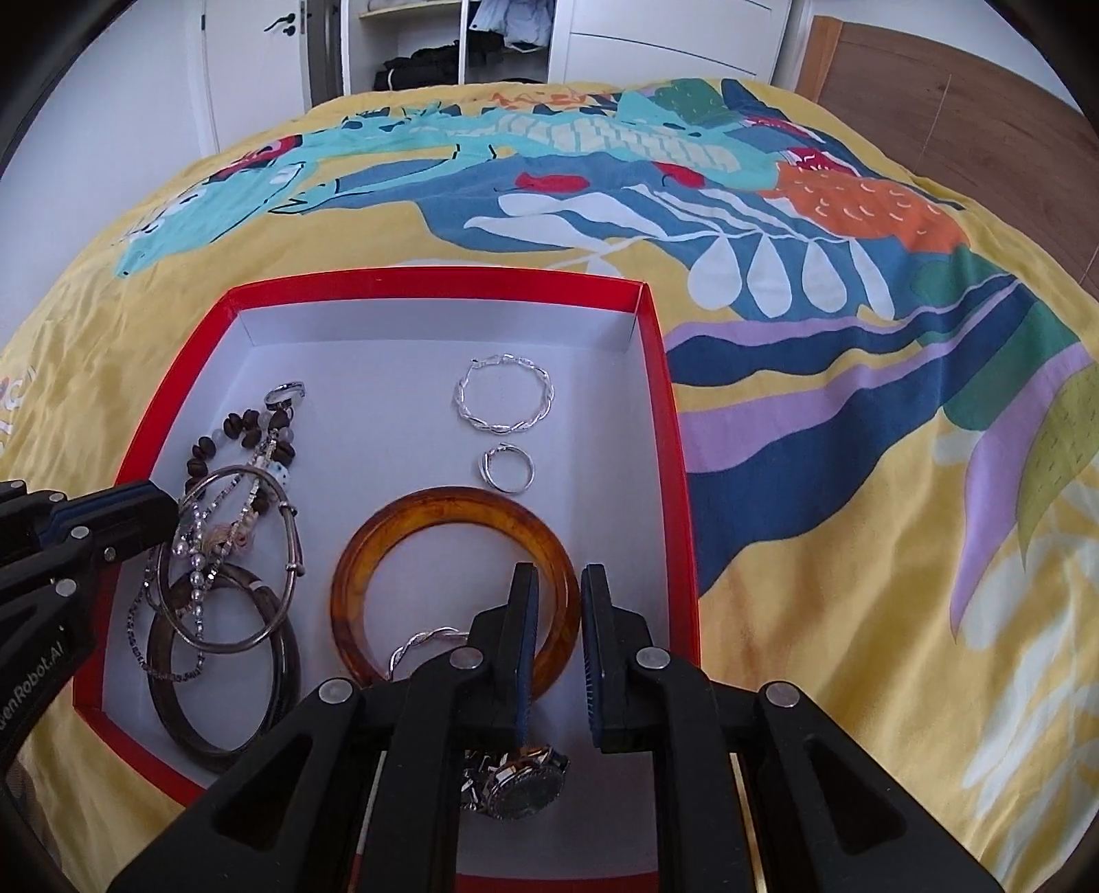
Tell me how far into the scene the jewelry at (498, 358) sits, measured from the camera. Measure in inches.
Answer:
7.1 in
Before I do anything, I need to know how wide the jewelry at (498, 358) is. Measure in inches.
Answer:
1.6 in
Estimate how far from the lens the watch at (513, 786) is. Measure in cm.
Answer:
8.8 cm
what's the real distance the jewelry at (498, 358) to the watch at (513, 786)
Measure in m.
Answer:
0.160 m
